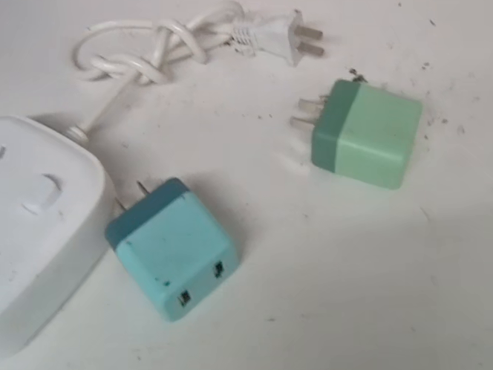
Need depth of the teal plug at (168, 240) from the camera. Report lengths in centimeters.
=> about 21.0 centimeters
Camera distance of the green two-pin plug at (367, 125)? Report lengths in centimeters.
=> about 23.8 centimeters
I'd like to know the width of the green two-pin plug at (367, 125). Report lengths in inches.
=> about 1.8 inches
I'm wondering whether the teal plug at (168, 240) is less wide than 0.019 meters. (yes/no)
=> no
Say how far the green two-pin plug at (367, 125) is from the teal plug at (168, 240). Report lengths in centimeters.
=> about 10.4 centimeters
